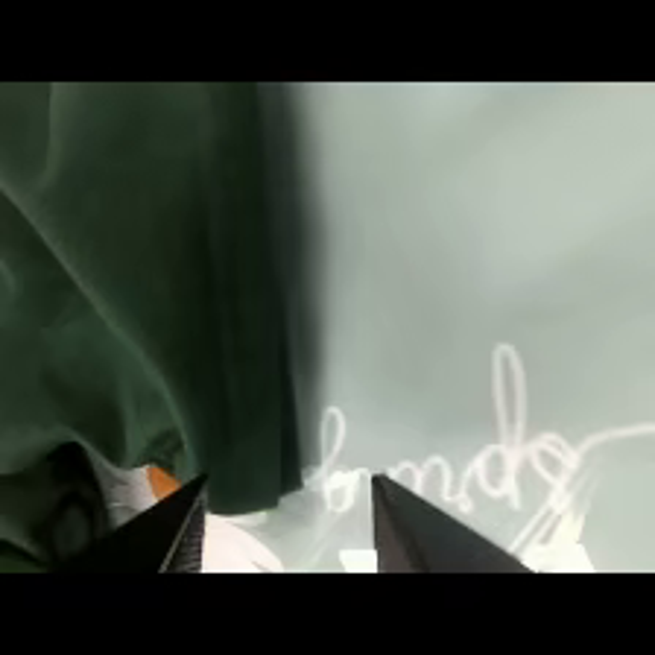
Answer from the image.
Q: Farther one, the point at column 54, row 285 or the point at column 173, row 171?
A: The point at column 54, row 285.
